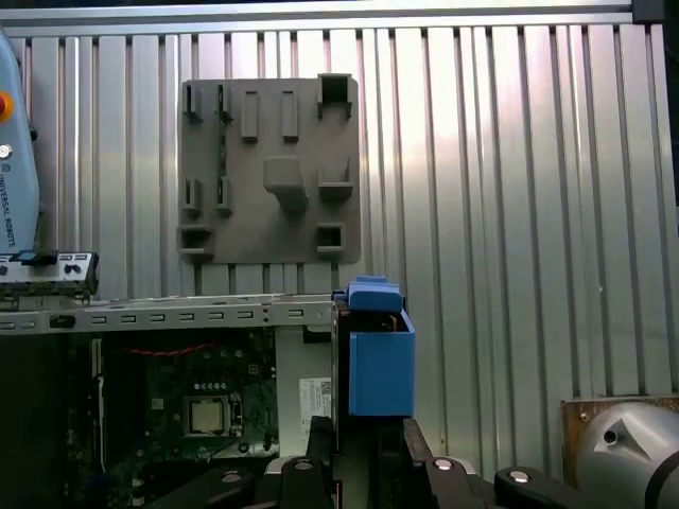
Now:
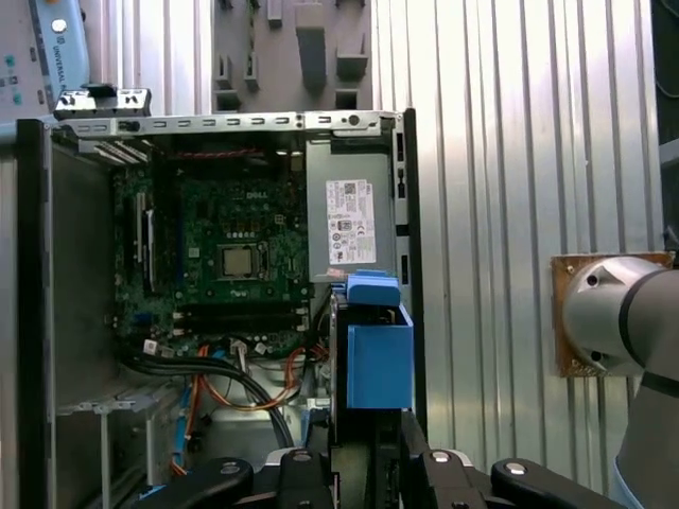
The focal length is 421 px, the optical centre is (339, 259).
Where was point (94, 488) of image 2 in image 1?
out of view
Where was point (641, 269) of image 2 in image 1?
[668, 435]
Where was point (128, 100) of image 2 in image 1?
[69, 269]
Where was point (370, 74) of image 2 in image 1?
[358, 191]
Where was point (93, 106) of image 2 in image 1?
[28, 277]
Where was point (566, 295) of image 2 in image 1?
[579, 447]
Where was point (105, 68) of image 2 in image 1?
[60, 190]
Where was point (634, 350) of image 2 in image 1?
out of view
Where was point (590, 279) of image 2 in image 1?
[607, 435]
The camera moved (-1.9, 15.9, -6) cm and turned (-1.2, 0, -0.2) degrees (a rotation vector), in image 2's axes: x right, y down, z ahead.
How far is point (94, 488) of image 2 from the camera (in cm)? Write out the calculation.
Same point in image 1: out of view, so can't triangulate
Estimated depth ≈ 45.8 cm
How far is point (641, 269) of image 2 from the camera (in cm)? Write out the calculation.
Same point in image 1: (668, 435)
Lens distortion: small
Without the rotation = (668, 435) rotated by (1.2, 0, 0.2) degrees = (665, 426)
Disparity in y = 426 - 269 = 157 px
Pixels from centre = 426 - 259 = 167 px
Depth = (focal length * move down - pixels from centre * move ahead) / disparity = (421 * 15.9 - 167 * (-6)) / 157 = (6693.9 - (-1002)) / 157 = 7695.9 / 157 = 49.0 cm
